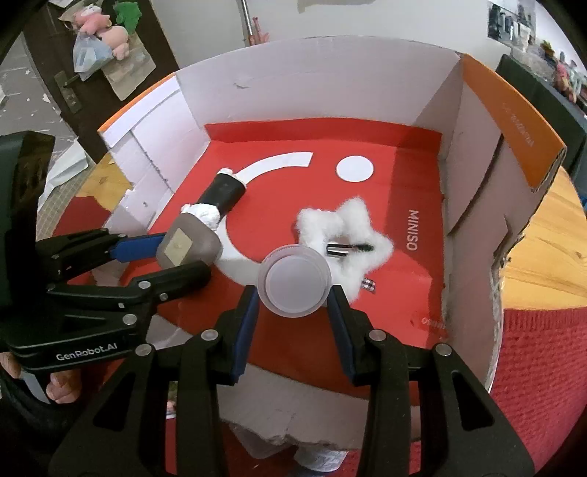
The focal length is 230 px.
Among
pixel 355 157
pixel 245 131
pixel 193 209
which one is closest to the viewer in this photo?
pixel 193 209

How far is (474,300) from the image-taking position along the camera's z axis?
8.1 centimetres

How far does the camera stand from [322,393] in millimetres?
98

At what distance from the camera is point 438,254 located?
12.8 centimetres

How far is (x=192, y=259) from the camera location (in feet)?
0.466

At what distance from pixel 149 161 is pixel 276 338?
20.5 centimetres

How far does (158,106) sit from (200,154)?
0.085 metres

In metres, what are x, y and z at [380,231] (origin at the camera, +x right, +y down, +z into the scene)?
(0.062, -0.002, 0.149)

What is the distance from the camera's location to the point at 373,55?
12.5 cm

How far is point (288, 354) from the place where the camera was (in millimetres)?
116

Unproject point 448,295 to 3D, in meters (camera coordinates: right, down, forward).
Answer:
(0.096, 0.037, 0.111)

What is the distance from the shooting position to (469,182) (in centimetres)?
11.1

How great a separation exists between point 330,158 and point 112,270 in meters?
0.237

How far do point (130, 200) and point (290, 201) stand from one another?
6.13 inches

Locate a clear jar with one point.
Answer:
[293, 280]

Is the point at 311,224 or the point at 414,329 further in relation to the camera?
the point at 311,224

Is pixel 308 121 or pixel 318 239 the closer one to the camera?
pixel 318 239

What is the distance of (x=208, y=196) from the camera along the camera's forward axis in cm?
17.5
